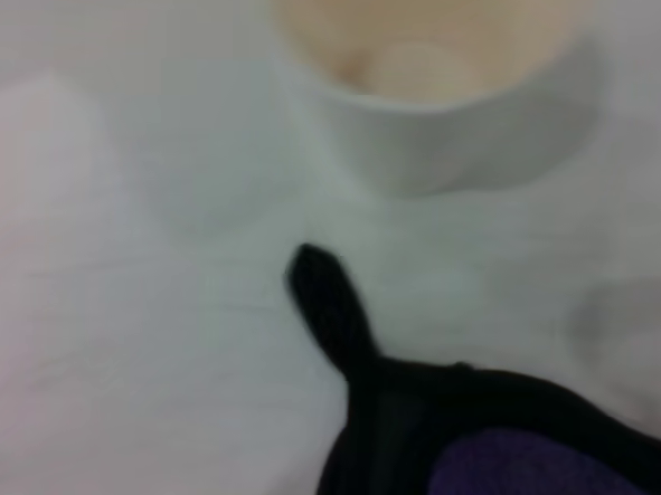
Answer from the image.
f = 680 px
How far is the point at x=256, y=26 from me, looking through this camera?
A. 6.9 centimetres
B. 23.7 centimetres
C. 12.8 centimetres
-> B. 23.7 centimetres
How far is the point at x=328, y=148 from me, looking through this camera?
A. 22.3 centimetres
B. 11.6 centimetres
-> A. 22.3 centimetres
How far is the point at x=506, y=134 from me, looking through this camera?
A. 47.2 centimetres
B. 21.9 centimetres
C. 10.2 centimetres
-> B. 21.9 centimetres
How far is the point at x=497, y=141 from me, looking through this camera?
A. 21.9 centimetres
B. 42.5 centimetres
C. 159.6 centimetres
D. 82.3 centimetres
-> A. 21.9 centimetres
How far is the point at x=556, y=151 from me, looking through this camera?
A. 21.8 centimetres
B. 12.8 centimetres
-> A. 21.8 centimetres
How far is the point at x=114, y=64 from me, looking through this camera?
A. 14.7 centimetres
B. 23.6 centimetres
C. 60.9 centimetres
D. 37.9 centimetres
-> B. 23.6 centimetres
